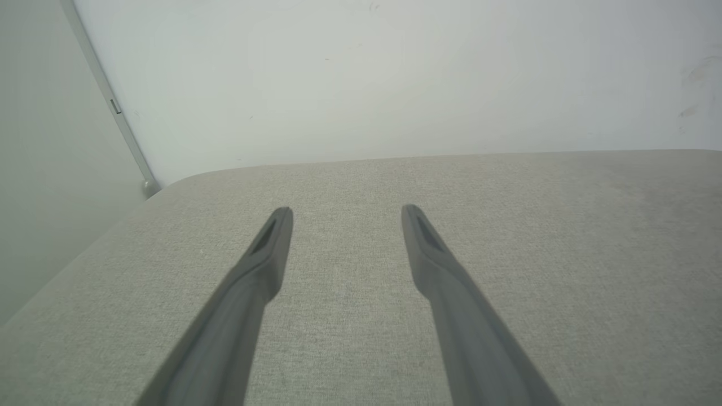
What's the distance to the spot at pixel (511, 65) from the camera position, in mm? 599
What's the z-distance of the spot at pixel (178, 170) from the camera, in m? 0.796
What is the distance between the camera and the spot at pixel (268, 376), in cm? 19.3
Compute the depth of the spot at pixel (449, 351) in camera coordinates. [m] 0.064
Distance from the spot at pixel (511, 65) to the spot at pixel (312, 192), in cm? 52.8
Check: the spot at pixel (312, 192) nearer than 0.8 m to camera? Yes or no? yes
